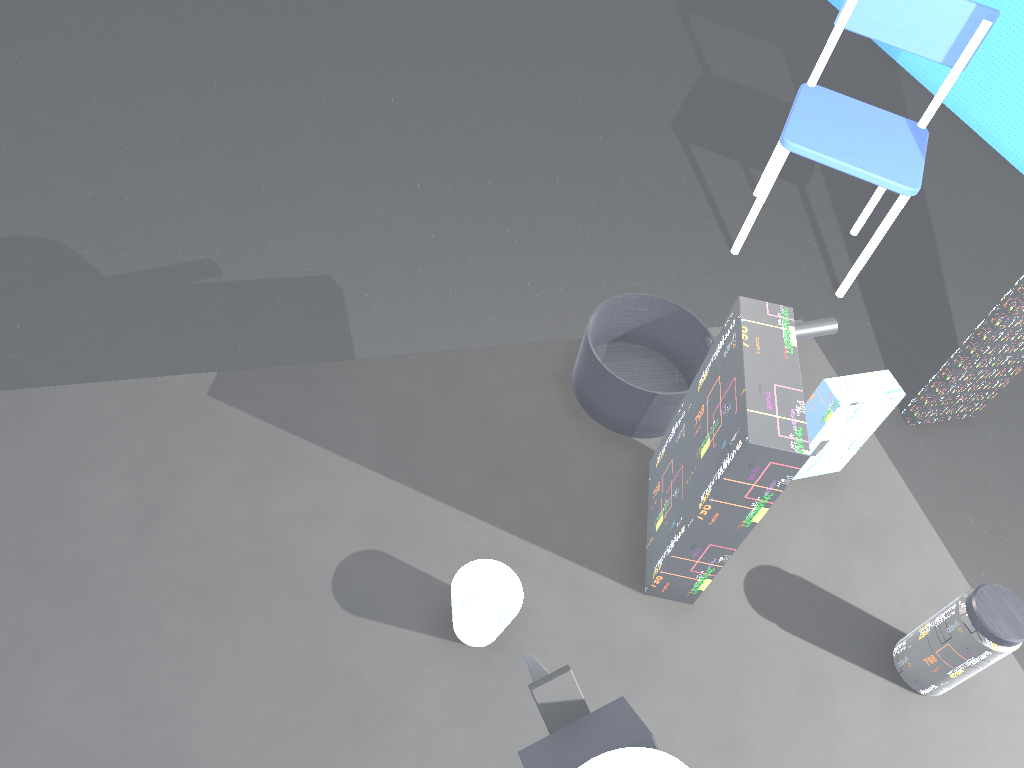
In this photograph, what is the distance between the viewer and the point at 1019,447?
2510 millimetres

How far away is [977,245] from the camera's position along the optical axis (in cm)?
315.2

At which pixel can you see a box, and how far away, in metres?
[846,417], 0.959 metres

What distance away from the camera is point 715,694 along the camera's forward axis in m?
0.86

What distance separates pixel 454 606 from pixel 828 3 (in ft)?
14.73

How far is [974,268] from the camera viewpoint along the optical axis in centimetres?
305.4

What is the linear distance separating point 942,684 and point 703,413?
1.267ft

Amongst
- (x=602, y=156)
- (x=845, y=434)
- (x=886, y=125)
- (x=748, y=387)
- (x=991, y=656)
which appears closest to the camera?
(x=748, y=387)

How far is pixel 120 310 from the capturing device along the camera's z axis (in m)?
2.25

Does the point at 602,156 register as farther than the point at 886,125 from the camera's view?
Yes

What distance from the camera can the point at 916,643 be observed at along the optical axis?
0.88 meters

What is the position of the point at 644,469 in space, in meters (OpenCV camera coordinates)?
(0.165, 0.106, 1.030)

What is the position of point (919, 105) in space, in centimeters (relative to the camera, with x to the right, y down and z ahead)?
(186.1, -127.2, 378.2)

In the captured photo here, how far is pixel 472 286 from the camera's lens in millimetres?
2545

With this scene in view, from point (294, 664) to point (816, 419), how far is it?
0.64 metres

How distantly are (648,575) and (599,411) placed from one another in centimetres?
22.2

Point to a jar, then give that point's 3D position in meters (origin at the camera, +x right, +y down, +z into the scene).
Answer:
[961,639], at (0.445, 0.253, 0.819)

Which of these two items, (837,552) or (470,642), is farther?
(837,552)

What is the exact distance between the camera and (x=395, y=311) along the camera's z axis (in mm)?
2425
